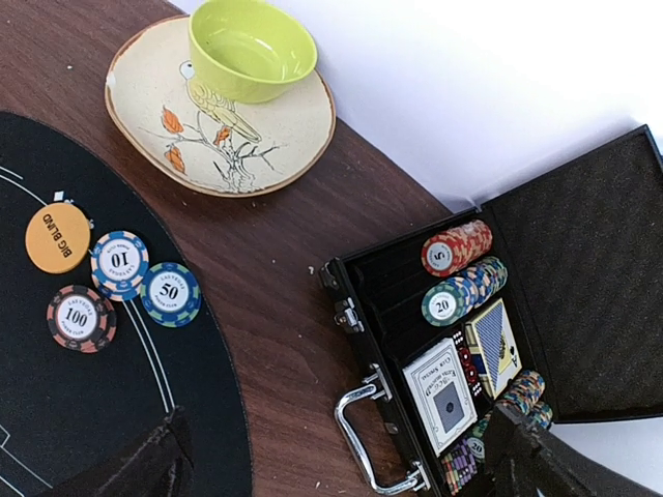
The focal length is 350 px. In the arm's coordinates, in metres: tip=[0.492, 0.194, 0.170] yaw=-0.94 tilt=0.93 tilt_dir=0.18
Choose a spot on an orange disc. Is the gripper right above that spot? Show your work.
Orange disc: at (58, 230)
Where the gripper would land: (228, 402)
Error right in the picture: about -0.132 m
Error up in the picture: about 0.097 m
Picture right, in the arm's axes = (cos(yaw), sin(yaw)) = (cos(-0.94), sin(-0.94)) = (0.590, -0.808)
Picture up, in the arm's axes = (-sin(yaw), cos(yaw)) = (0.808, 0.590)
Move = error right * picture right + error up * picture up = -0.132 * (0.590, -0.808) + 0.097 * (0.808, 0.590) = (0.000, 0.164) m
Target = tip + move = (0.492, 0.194) + (0.000, 0.164) = (0.492, 0.358) m
Length of the move = sqrt(0.000^2 + 0.164^2) = 0.164 m
Lined up (within 0.02 m)? 0.164 >= 0.02, so no
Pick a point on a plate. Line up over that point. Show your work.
Plate: at (224, 147)
Where the gripper would land: (228, 402)
Error right in the picture: about -0.024 m
Error up in the picture: about 0.189 m
Picture right, in the arm's axes = (cos(yaw), sin(yaw)) = (cos(-0.94), sin(-0.94)) = (0.590, -0.808)
Picture up, in the arm's axes = (-sin(yaw), cos(yaw)) = (0.808, 0.590)
Move = error right * picture right + error up * picture up = -0.024 * (0.590, -0.808) + 0.189 * (0.808, 0.590) = (0.139, 0.131) m
Target = tip + move = (0.492, 0.194) + (0.139, 0.131) = (0.631, 0.325) m
Length of the move = sqrt(0.139^2 + 0.131^2) = 0.191 m
Lined up before moving (within 0.02 m)? 0.191 >= 0.02, so no
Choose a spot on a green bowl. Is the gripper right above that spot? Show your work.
Green bowl: at (252, 51)
Where the gripper would land: (228, 402)
Error right in the picture: about -0.023 m (measured parallel to the ground, though from here the point appears right of the landing spot)
Error up in the picture: about 0.293 m
Picture right, in the arm's axes = (cos(yaw), sin(yaw)) = (cos(-0.94), sin(-0.94)) = (0.590, -0.808)
Picture up, in the arm's axes = (-sin(yaw), cos(yaw)) = (0.808, 0.590)
Move = error right * picture right + error up * picture up = -0.023 * (0.590, -0.808) + 0.293 * (0.808, 0.590) = (0.223, 0.191) m
Target = tip + move = (0.492, 0.194) + (0.223, 0.191) = (0.715, 0.385) m
Length of the move = sqrt(0.223^2 + 0.191^2) = 0.294 m
Lined up (within 0.02 m)? 0.294 >= 0.02, so no
